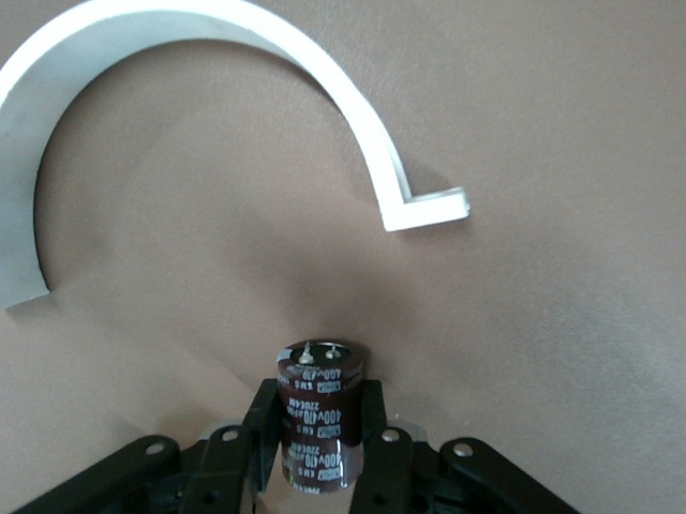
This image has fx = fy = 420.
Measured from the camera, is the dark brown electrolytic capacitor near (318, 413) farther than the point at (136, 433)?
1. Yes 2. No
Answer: 2. No
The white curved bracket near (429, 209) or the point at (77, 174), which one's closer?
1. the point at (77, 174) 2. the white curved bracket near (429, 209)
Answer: 2. the white curved bracket near (429, 209)
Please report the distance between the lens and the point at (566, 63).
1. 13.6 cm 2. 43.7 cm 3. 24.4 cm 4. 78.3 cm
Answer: 1. 13.6 cm
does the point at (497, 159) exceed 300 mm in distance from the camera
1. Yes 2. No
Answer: 2. No
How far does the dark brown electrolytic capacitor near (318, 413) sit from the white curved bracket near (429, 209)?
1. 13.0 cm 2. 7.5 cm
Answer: 2. 7.5 cm
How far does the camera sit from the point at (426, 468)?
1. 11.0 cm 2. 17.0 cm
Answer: 1. 11.0 cm
